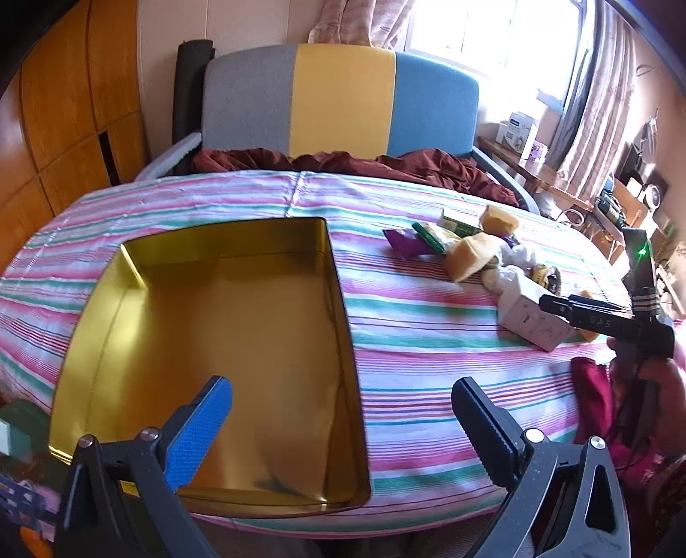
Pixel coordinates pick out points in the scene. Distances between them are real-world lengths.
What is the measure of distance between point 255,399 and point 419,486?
0.153m

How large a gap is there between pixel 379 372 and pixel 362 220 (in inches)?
9.52

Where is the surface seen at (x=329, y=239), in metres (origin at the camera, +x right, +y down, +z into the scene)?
(-0.012, -0.064, 0.274)

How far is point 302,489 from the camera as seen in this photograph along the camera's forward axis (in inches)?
6.24

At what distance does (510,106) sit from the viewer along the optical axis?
925mm

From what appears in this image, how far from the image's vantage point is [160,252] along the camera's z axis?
0.280 meters

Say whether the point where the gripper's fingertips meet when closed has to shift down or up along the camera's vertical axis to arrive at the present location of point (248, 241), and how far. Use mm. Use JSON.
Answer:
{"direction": "up", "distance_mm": 105}

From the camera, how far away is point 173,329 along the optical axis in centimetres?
23.5

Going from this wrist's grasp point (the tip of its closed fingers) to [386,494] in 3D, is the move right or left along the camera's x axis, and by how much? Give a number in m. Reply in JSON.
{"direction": "right", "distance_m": 0.036}

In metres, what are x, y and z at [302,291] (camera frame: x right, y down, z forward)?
(-0.041, -0.009, 0.281)

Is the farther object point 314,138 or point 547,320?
point 314,138

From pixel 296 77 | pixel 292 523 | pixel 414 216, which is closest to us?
pixel 292 523

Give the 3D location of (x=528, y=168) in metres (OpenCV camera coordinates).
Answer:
(0.818, -0.572, 0.825)

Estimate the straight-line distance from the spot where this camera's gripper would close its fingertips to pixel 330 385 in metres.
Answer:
0.094

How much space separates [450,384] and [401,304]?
0.103 meters

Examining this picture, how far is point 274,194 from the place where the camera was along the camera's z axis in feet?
1.374

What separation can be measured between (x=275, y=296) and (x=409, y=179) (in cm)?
42.0

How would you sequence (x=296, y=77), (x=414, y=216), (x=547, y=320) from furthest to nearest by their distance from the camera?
(x=296, y=77) → (x=414, y=216) → (x=547, y=320)

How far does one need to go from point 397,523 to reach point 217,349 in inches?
8.67

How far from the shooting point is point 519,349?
26.0 centimetres

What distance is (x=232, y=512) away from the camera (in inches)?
5.01

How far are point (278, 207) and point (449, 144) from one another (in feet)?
2.881

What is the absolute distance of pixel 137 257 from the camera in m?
0.274

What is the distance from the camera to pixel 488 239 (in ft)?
0.948

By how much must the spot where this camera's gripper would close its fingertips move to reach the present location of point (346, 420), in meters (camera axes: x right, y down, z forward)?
(0.005, 0.063, 0.067)

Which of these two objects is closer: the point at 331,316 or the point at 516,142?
the point at 331,316

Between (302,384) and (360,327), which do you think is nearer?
(302,384)
